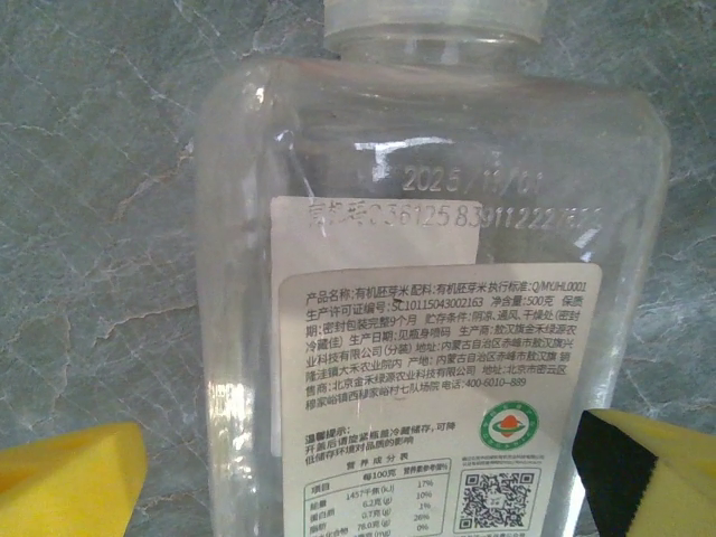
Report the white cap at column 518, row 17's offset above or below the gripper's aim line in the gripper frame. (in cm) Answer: The TCP, moving up or down in the tool frame to center on the white cap at column 518, row 17, needs to go 8.1 cm up.
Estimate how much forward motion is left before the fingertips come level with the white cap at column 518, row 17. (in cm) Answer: Along where the gripper points, the separation between its tips and the white cap at column 518, row 17 is 6.0 cm.
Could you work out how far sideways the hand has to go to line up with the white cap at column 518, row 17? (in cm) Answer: Measured left/right from the fingertips, the white cap at column 518, row 17 sits 4.0 cm right.
